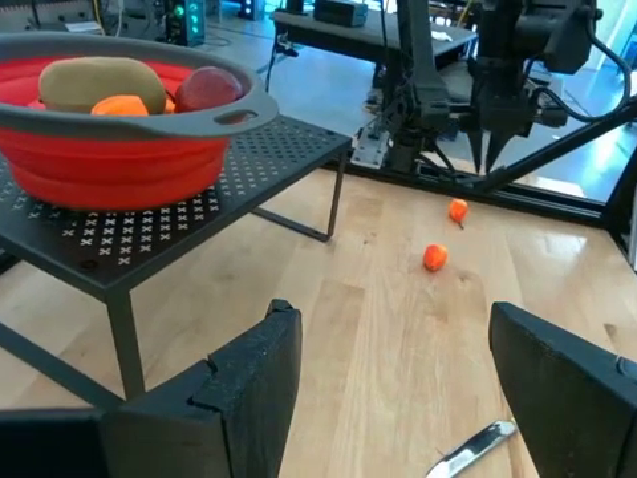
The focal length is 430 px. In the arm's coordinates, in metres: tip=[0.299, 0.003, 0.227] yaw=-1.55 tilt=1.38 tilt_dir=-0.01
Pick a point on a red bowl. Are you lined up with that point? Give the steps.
Red bowl: pixel (110, 163)
Going straight down, the gripper lands: below the image
Error right in the image ~ -0.146 m
Error up in the image ~ 0.147 m
Image right, in the arm's axes = (cos(yaw), sin(yaw)) = (cos(-1.55), sin(-1.55)) = (0.021, -1.000)
Image up, in the arm's axes = (-sin(yaw), cos(yaw)) = (1.000, 0.021)
Move = error right * image right + error up * image up = -0.146 * (0.021, -1.000) + 0.147 * (1.000, 0.021) = (0.144, 0.149) m
Target = tip + move = (0.299, 0.003) + (0.144, 0.149) = (0.443, 0.152) m
Length of the move = sqrt(0.144**2 + 0.149**2) = 0.207 m
Lined up (within 0.02 m)? 0.207 >= 0.02, so no
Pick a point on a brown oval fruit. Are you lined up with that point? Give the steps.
Brown oval fruit: pixel (211, 88)
Going straight down, the gripper lands: below the image
Error right in the image ~ -0.107 m
Error up in the image ~ 0.207 m
Image right, in the arm's axes = (cos(yaw), sin(yaw)) = (cos(-1.55), sin(-1.55)) = (0.021, -1.000)
Image up, in the arm's axes = (-sin(yaw), cos(yaw)) = (1.000, 0.021)
Move = error right * image right + error up * image up = -0.107 * (0.021, -1.000) + 0.207 * (1.000, 0.021) = (0.205, 0.111) m
Target = tip + move = (0.299, 0.003) + (0.205, 0.111) = (0.504, 0.114) m
Length of the move = sqrt(0.205**2 + 0.111**2) = 0.233 m
Lined up (within 0.02 m)? 0.233 >= 0.02, so no
